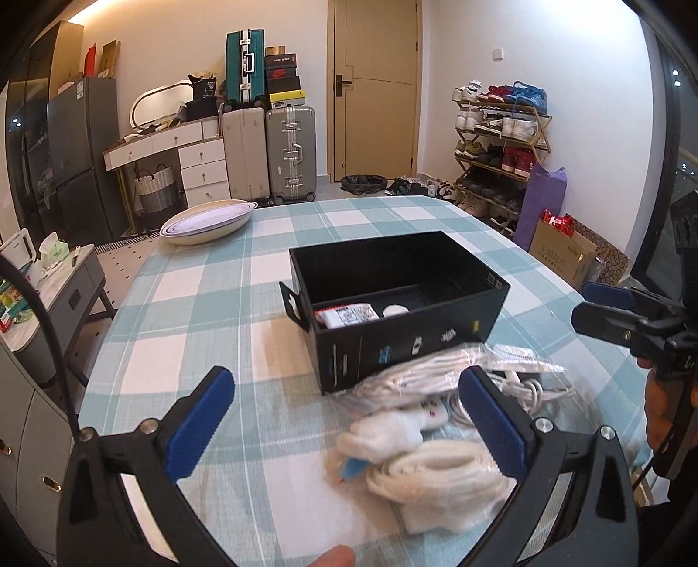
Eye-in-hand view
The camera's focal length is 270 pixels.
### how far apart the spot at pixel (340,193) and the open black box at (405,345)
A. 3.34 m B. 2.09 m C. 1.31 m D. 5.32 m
B

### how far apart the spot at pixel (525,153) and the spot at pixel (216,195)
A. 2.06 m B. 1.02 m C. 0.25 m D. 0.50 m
A

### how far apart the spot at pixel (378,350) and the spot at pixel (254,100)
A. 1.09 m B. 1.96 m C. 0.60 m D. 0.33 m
B

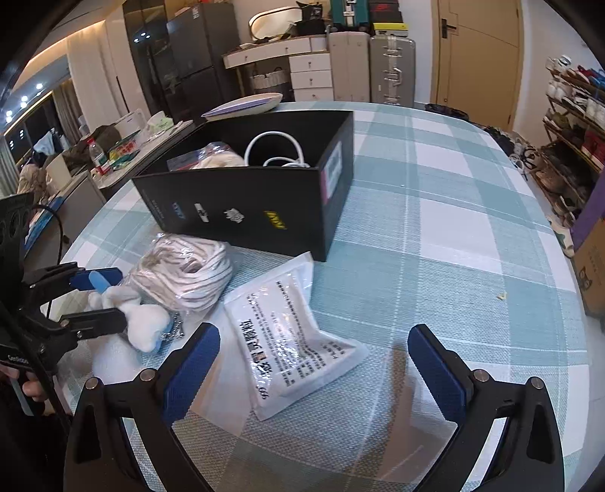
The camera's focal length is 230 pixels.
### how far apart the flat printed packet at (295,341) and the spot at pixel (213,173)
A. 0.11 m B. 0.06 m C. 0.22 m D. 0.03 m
A

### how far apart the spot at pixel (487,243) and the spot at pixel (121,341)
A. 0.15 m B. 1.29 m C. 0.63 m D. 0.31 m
D

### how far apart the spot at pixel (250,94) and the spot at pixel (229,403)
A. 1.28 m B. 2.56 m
B

